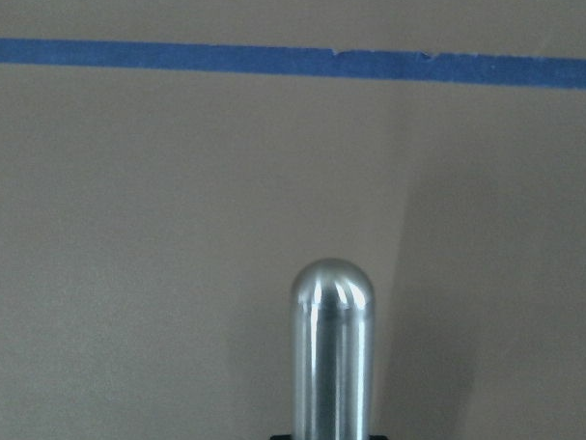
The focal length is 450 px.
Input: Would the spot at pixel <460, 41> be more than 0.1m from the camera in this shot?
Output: Yes.
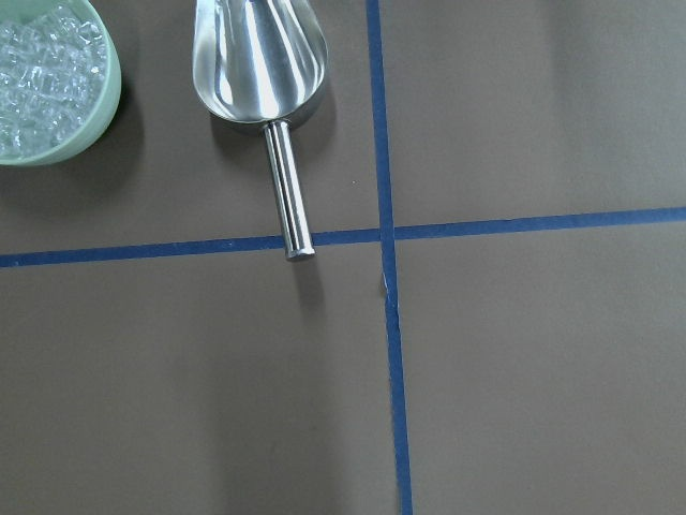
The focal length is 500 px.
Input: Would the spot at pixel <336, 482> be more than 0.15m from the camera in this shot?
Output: Yes.
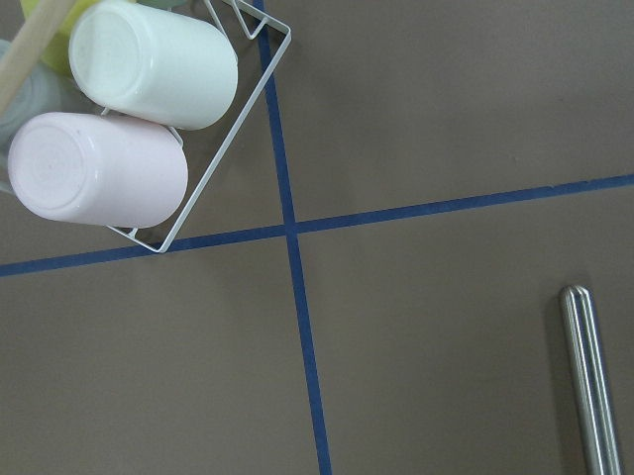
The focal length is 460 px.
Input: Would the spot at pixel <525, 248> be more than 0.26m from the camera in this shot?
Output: Yes.
